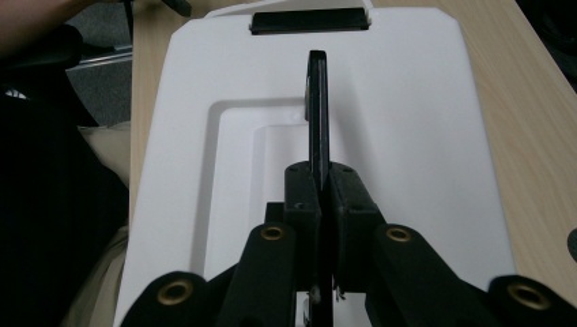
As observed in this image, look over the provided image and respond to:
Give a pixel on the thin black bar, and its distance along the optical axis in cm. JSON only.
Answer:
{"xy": [317, 108], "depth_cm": 9.8}

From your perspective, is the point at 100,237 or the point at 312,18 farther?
the point at 100,237

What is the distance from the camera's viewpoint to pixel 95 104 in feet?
4.015

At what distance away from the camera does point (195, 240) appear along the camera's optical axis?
12.1 centimetres

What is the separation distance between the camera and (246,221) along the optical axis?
0.420 ft

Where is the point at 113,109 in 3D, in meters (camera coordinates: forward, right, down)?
(1.209, -0.717, -0.220)

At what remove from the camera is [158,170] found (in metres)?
0.140

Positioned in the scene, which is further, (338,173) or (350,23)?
(350,23)

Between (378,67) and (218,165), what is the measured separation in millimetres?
95

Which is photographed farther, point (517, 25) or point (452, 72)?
point (517, 25)

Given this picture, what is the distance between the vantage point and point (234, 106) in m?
0.161

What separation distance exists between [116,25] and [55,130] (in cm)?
118.3

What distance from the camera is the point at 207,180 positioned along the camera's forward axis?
5.47 inches

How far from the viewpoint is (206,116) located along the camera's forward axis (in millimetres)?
155

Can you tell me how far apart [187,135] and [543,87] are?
1.555 feet

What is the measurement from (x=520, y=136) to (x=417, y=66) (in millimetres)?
322

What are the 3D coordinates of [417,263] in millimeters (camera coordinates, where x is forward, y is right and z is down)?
(59, 26, 20)

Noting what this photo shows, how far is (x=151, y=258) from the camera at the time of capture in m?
0.118
